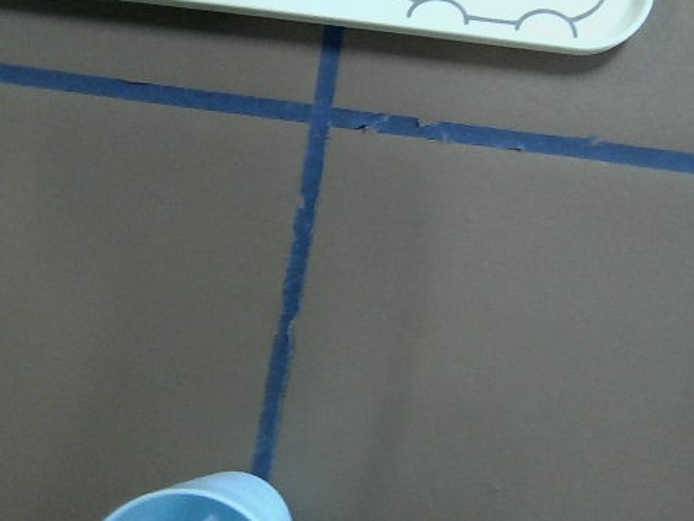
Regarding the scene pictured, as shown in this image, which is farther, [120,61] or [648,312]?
[120,61]

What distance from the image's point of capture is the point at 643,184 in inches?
12.72

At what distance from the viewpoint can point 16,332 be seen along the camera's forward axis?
1.078 feet

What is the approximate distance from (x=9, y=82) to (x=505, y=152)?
9.87 inches

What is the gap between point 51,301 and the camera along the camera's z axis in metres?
0.330

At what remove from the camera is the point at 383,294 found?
0.323 m

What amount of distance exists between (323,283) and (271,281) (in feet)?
0.083

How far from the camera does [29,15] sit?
0.345m

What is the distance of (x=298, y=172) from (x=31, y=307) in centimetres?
14.4

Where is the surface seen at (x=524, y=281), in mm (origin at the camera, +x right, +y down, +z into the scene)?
(85, 10, 321)

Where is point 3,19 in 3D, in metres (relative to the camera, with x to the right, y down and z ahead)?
(-0.175, -0.123, 0.345)

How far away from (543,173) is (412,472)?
0.156m

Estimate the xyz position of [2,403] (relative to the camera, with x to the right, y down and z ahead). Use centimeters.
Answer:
(-16.3, 6.8, 32.5)

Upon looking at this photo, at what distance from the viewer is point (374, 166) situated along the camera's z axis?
330mm

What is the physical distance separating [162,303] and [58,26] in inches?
5.97

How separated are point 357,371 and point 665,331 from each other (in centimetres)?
14.8

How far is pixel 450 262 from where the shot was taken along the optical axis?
0.323 meters

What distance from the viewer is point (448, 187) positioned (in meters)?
0.327

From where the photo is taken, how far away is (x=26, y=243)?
1.092 feet

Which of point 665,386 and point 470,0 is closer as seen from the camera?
point 665,386

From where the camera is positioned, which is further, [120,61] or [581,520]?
[120,61]
